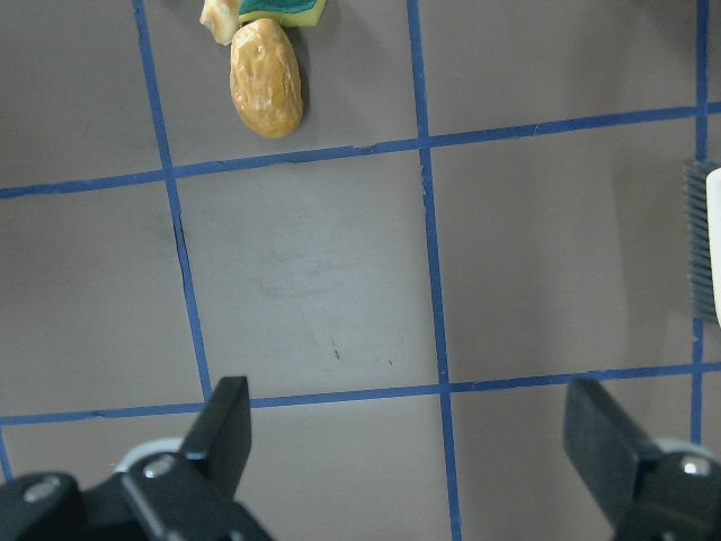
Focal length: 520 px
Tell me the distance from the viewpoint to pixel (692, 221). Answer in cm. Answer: It's about 46.5 centimeters away.
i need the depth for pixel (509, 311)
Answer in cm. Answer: Depth: 48.5 centimeters.
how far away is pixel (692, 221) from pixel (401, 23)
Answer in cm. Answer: Approximately 31.3 centimeters.
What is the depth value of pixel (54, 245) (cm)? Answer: Roughly 50.4 centimeters.
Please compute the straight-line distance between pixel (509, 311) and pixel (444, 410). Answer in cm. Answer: Straight line: 11.4 centimeters.
